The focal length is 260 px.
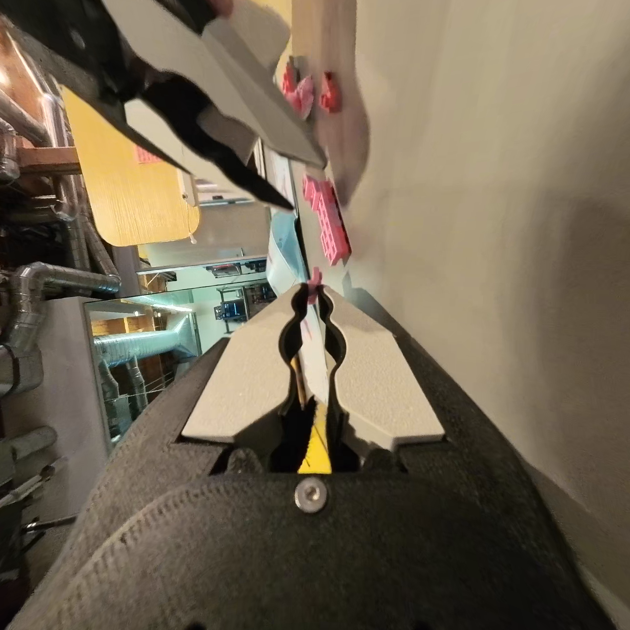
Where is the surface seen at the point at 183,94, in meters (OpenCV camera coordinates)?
(-0.072, -0.121, 0.145)

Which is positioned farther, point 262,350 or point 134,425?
point 262,350

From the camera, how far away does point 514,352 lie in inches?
2.33

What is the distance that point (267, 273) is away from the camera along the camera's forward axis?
1.154 feet

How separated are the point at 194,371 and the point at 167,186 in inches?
24.09

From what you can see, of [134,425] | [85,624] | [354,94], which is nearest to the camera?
[85,624]

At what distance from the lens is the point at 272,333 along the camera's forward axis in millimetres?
98

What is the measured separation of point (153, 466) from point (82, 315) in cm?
331.7

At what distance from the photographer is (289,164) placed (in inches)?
10.69

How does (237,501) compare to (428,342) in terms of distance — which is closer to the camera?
(237,501)

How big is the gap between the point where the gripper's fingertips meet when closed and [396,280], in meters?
0.058

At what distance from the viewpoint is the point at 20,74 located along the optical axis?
10.442 ft

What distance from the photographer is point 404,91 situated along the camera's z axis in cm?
8.2

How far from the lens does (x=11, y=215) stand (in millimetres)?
2630

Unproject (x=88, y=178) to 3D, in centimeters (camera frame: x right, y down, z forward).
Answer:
(-47.7, -28.8, 55.7)

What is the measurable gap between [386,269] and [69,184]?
391.5 centimetres

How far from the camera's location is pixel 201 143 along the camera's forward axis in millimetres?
150

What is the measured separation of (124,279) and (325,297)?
4489mm

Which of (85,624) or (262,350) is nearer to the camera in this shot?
(85,624)

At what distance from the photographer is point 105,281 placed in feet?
10.116

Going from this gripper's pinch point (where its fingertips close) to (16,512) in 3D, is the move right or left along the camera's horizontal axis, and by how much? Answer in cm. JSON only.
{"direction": "left", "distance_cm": 78.2}

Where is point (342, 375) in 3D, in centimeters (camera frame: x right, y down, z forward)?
(0.8, 1.8, 8.1)

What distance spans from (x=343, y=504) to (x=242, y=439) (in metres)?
0.028

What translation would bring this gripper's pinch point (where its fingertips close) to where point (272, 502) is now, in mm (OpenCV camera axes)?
(-8, 50, -103)

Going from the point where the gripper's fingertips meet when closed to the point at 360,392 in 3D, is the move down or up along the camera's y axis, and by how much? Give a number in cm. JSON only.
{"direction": "down", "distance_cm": 3.7}

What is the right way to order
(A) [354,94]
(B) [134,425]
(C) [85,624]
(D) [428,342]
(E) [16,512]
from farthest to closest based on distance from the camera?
1. (E) [16,512]
2. (A) [354,94]
3. (D) [428,342]
4. (B) [134,425]
5. (C) [85,624]

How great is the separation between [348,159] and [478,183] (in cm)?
8.6
